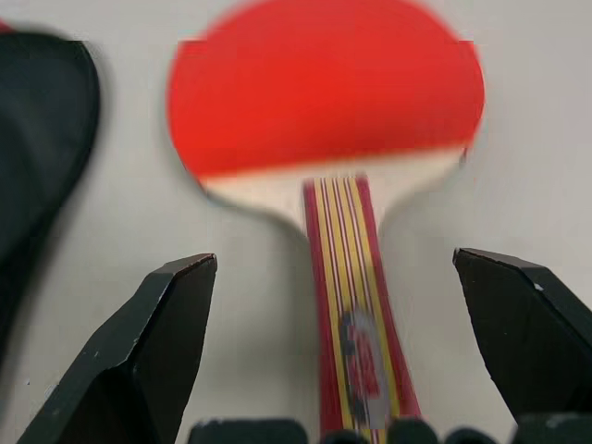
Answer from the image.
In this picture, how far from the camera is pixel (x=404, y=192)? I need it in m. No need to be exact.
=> 0.14 m
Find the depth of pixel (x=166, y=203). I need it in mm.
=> 164 mm
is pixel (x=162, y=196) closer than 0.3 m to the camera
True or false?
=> true
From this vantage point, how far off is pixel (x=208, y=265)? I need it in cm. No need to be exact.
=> 10 cm
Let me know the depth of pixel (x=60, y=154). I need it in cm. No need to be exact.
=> 17 cm
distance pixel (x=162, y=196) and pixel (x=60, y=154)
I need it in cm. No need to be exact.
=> 6 cm
